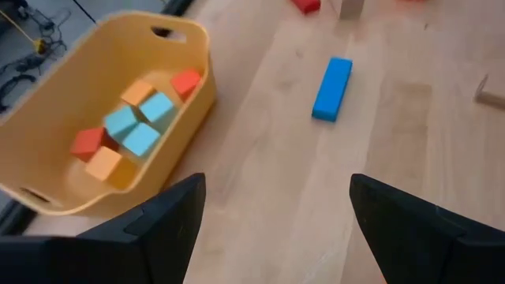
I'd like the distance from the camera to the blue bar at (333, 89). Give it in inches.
10.4

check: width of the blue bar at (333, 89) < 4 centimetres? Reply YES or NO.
YES

